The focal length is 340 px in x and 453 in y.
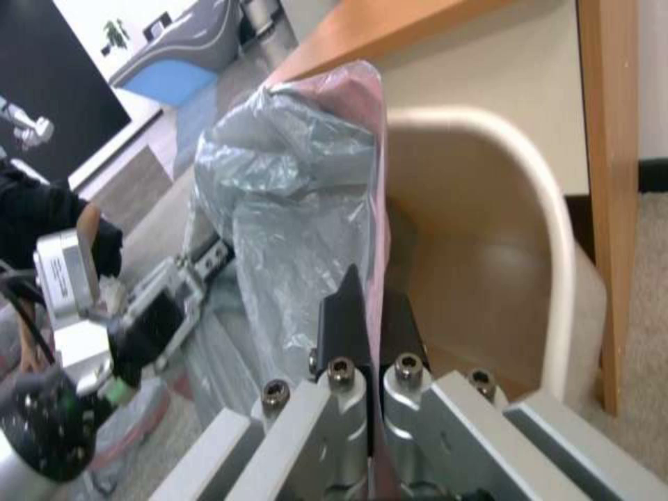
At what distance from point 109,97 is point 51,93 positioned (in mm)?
638

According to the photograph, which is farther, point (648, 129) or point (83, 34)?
point (83, 34)

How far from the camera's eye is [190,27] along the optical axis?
4451mm

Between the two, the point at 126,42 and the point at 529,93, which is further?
the point at 126,42

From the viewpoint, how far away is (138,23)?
455.6 centimetres

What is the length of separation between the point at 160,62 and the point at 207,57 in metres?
0.63

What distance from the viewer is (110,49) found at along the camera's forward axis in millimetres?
4575

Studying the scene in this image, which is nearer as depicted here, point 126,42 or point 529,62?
point 529,62

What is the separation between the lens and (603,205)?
0.34 metres

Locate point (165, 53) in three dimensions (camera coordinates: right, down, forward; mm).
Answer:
(-2254, -2003, 4479)

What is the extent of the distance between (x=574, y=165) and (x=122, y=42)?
18.668 ft

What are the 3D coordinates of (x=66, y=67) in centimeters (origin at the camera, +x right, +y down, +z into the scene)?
(-339.5, -176.6, 424.9)

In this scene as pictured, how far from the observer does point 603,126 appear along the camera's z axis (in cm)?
29.9

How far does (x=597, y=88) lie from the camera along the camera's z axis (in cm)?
28.2

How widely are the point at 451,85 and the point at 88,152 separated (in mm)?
5359

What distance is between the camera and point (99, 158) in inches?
177.43

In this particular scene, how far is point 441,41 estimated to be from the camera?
31.6cm
